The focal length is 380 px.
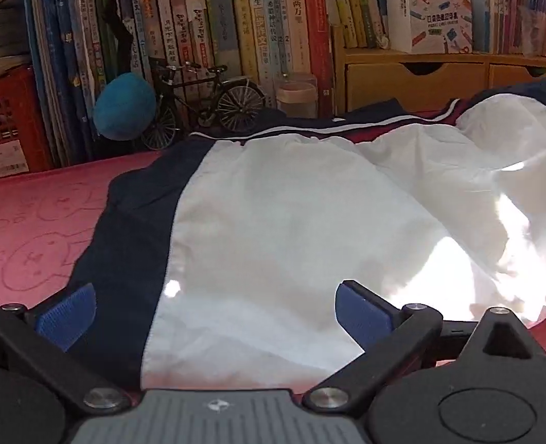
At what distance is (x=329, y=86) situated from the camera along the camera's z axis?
1.496 ft

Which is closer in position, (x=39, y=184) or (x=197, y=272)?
(x=197, y=272)

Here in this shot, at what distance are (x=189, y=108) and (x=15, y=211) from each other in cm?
23.7

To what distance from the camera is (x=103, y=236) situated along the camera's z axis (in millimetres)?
242

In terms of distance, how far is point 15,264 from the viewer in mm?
258

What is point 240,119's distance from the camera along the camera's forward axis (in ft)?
1.516

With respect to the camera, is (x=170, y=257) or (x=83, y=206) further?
(x=83, y=206)

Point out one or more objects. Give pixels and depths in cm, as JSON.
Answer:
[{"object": "white-and-navy jacket", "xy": [322, 219], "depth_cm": 25.5}]

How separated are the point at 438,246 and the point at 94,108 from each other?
0.362 m

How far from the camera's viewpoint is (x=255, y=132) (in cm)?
39.4

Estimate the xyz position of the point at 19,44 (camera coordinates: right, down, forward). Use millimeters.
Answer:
(-304, -216, 357)

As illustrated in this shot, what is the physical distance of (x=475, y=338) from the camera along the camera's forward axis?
0.259 feet

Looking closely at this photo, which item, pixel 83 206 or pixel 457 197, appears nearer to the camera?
pixel 457 197

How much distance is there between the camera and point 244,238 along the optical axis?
23.8 cm

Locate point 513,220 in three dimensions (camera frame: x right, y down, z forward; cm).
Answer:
(17.0, 0.3, 23.2)

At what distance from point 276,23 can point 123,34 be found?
0.189 meters

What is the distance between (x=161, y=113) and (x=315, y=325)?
34.1 centimetres

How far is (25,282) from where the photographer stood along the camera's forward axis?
0.241 m
